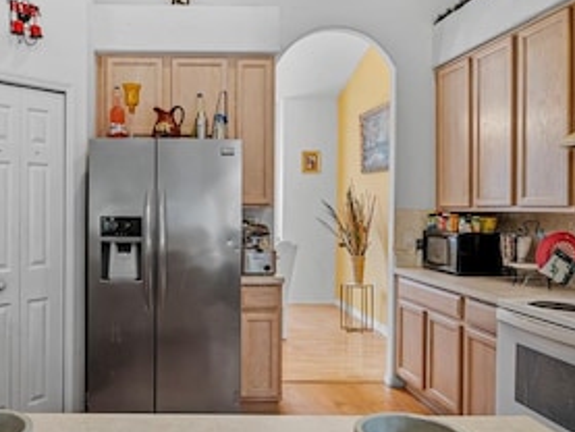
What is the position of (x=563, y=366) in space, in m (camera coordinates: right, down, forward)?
(1.07, 0.60, 2.57)

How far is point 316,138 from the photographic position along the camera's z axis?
729 cm

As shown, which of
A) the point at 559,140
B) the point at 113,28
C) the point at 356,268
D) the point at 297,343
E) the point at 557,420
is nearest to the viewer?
the point at 557,420

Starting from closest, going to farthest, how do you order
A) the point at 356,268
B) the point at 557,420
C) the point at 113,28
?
the point at 557,420 < the point at 113,28 < the point at 356,268

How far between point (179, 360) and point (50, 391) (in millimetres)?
791

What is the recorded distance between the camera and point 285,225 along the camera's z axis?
281 inches

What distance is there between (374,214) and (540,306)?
3.51m

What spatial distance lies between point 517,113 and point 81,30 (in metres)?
2.57

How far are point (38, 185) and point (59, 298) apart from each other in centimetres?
69

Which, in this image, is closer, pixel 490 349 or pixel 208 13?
pixel 490 349

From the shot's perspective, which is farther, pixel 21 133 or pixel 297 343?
pixel 297 343

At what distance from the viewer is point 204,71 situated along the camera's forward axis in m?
3.87

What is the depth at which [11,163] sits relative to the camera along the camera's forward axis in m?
2.97

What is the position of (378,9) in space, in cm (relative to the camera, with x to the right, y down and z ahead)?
(64, -155, 442)

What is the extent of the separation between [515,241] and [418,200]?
0.80 metres

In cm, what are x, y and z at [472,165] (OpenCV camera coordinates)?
(113, -33, 394)

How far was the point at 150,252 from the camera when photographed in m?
3.28

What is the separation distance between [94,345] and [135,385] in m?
0.34

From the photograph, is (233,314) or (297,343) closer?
(233,314)

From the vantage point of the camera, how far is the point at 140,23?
3.76 m

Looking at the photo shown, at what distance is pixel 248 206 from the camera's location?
3.94 metres

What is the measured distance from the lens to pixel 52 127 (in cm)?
319

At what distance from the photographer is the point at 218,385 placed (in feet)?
11.2
